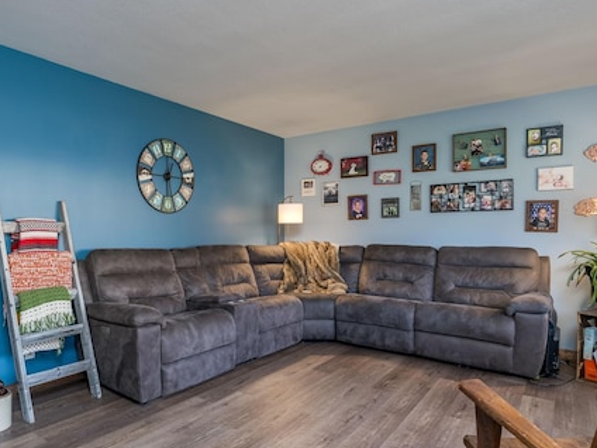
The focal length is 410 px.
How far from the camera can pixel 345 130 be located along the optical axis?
5.21 m

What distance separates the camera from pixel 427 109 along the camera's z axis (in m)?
4.53

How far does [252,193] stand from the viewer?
5076mm

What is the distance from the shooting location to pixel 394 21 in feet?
8.59

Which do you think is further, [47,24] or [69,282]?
[69,282]

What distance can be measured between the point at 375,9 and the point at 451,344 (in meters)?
2.65

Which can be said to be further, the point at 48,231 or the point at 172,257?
the point at 172,257

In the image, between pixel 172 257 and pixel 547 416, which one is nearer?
pixel 547 416

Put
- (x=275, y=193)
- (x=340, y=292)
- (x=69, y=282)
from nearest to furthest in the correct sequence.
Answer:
(x=69, y=282), (x=340, y=292), (x=275, y=193)

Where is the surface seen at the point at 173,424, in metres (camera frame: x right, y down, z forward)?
(-0.73, 1.17, 2.28)

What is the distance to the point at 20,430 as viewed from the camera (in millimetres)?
2105

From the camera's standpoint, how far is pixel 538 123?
420 centimetres

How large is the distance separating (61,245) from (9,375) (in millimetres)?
956

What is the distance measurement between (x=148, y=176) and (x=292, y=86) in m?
1.52

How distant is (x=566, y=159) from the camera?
13.4 ft

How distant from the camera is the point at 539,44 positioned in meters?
3.07

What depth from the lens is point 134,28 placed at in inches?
97.2

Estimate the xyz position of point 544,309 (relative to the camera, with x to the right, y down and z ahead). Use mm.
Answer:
(1782, 636, 3332)

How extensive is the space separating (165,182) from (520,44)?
9.76 feet

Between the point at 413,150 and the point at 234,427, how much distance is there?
3.54 m

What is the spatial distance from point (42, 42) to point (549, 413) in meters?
3.99

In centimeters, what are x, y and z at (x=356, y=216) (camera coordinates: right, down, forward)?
(67, -9, 512)

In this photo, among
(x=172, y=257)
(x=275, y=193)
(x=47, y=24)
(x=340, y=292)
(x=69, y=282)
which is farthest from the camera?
(x=275, y=193)
